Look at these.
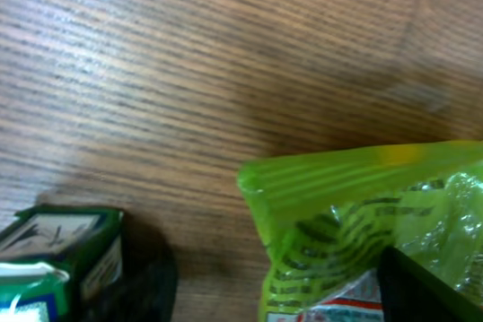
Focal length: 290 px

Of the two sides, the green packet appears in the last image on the left.
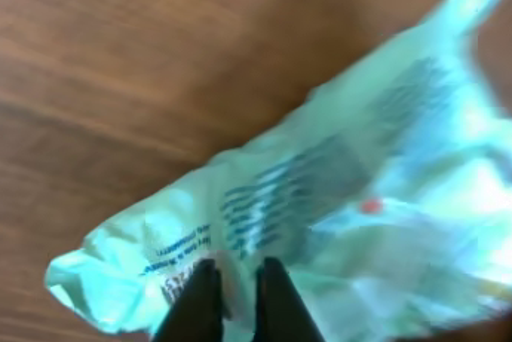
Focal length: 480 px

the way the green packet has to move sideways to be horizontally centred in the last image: left.
